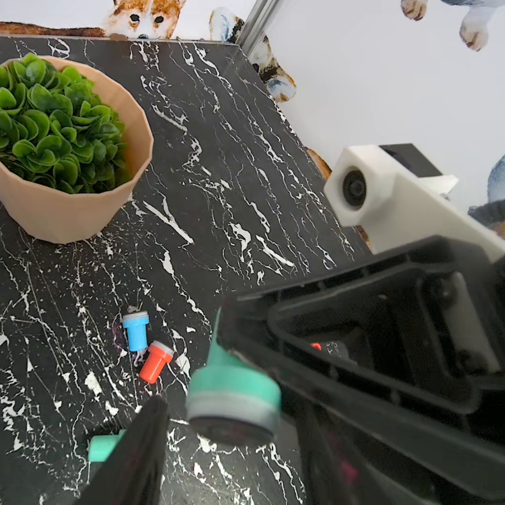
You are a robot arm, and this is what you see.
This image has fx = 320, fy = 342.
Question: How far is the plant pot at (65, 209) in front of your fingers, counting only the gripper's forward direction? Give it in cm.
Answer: Looks like 17.4 cm.

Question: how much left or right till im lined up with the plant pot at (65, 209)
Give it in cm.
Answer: 13.6 cm to the left to line up with the plant pot at (65, 209).

